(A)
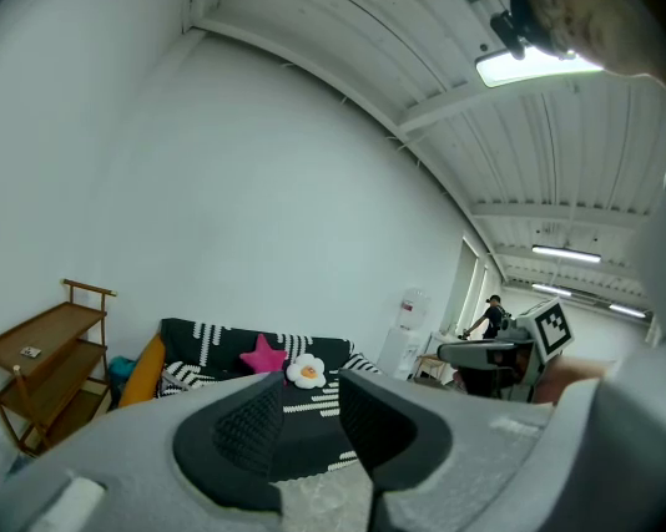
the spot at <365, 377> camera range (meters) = 0.1
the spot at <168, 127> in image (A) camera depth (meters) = 0.8
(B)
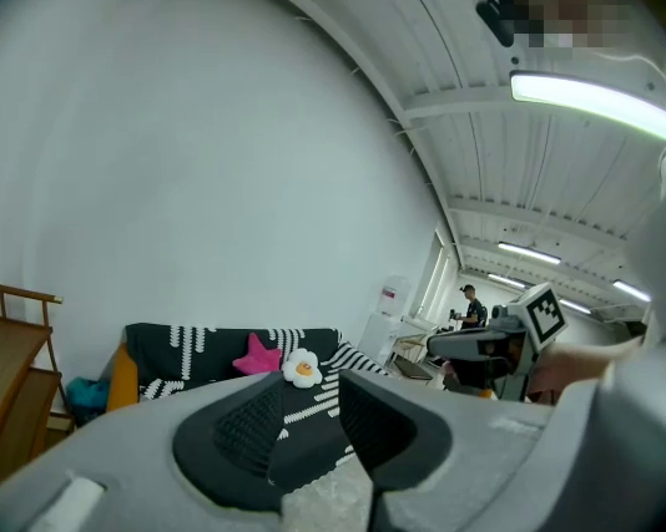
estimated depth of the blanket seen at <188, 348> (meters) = 0.8
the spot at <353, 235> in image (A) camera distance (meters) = 1.7
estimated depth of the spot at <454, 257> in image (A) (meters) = 2.8
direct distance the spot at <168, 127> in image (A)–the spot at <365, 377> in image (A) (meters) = 1.6
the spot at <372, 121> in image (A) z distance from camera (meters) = 1.7
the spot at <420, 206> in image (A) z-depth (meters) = 2.2
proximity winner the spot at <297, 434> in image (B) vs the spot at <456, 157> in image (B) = spot at <297, 434> in image (B)
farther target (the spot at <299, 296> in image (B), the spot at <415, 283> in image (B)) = spot at <415, 283> in image (B)
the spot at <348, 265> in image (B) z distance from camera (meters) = 1.6
